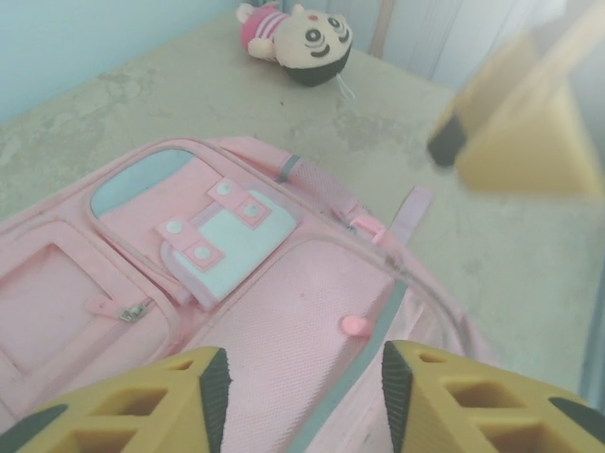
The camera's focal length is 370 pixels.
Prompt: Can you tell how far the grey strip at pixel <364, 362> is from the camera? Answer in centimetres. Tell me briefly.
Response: The grey strip at pixel <364, 362> sits about 24.0 cm away.

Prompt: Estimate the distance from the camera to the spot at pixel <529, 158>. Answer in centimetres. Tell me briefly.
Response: Depth: 10.1 cm.

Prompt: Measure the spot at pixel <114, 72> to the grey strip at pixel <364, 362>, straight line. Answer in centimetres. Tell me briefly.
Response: About 55.5 cm apart.

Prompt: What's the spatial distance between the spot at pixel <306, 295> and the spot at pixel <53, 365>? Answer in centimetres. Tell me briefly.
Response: Best guess: 16.8 cm.

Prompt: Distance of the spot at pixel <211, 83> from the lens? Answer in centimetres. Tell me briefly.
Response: 56.1 cm or so.

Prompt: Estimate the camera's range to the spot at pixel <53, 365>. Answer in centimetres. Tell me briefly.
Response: Maybe 22.8 cm.

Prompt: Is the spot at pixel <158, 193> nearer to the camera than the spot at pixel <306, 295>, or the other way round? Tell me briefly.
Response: Closer: the spot at pixel <306, 295>

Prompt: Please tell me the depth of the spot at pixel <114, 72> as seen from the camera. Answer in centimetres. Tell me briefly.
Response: That's 55.6 cm.

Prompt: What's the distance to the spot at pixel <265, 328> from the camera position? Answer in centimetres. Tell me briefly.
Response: I'd say 25.2 cm.

